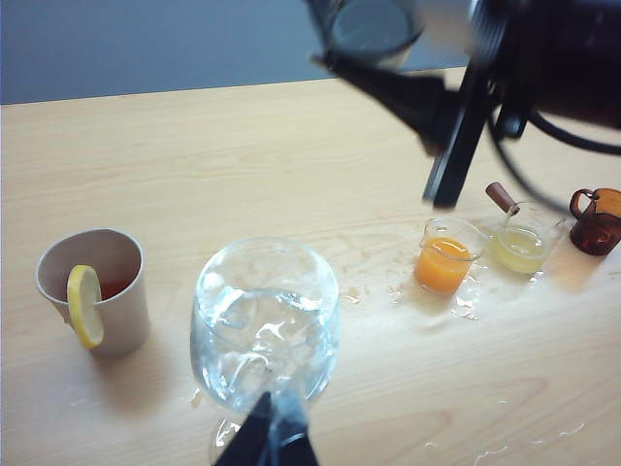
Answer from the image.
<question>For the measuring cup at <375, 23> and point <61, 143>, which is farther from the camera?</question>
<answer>Point <61, 143>.</answer>
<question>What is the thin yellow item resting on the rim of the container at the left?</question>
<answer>A lemon slice</answer>
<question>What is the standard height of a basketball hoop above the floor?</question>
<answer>The rim of a standard basketball hoop is 10 feet, or about 3.05 metres, above the floor.</answer>
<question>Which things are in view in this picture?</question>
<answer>A robot gripper, a clear glass, a cup with a lemon slice, small vessels of orange and pale yellow liquid, a brown glass pitcher, a table</answer>
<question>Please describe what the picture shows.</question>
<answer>A dark robotic gripper is positioned above a light wooden table that holds a cup with a lemon slice, a clear glass of liquid and several small vessels of coloured liquid.</answer>
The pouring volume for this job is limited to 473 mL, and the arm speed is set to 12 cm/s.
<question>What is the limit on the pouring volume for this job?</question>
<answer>The pouring volume is limited to 473 mL.</answer>
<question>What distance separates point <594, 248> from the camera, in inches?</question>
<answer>20.6 inches.</answer>
